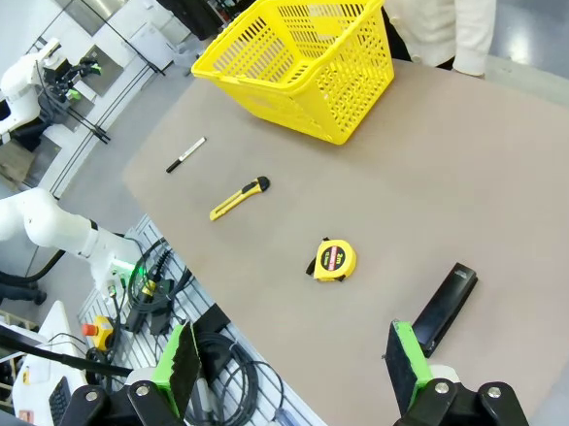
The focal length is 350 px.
Query: For pixel <384, 71> and pixel <460, 281>, whose distance to the camera is larger?
Result: Pixel <384, 71>
Query: For pixel <373, 197> and pixel <208, 369>, whose distance to the camera is larger?
Result: Pixel <208, 369>
Query: For pixel <231, 192> and pixel <433, 304>, whose distance to the camera is larger?
Result: Pixel <231, 192>
Query: So how far away from us is pixel <476, 188> in this picture, in cm?
Result: 45.3 cm
